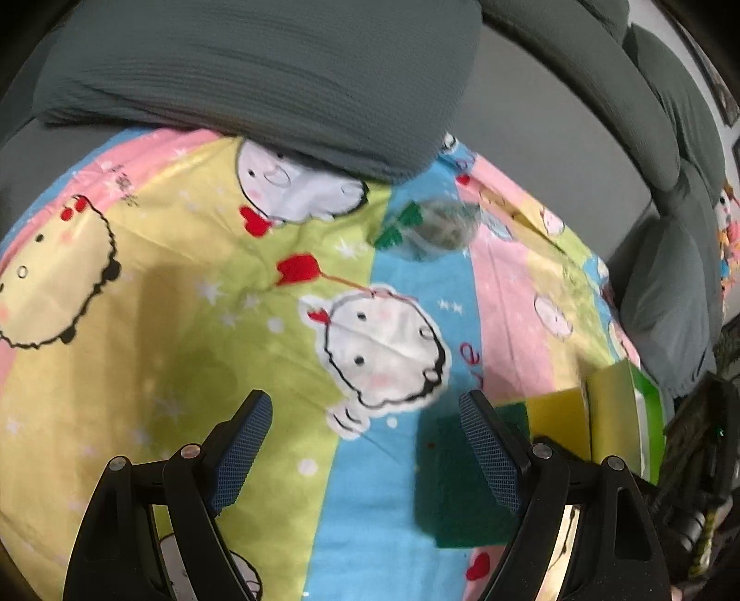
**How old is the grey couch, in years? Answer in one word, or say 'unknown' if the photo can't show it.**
Unknown

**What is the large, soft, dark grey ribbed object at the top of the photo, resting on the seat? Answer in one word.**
Cushion

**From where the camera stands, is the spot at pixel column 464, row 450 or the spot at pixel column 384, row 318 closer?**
Pretty sure it's the spot at pixel column 464, row 450.

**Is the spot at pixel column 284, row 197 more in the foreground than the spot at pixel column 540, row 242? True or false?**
true

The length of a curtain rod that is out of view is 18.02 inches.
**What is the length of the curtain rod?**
The curtain rod is 18.02 inches long.

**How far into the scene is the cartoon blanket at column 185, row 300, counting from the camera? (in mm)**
Its depth is about 164 millimetres.

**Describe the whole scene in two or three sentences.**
A colorful striped sheet printed with white cartoon animals and red hearts is spread over a grey couch with cushions. A small clear bag with green parts lies on the sheet, and green and yellow box-like items sit at the right. Two black gripper fingers reach in from the bottom of the view.

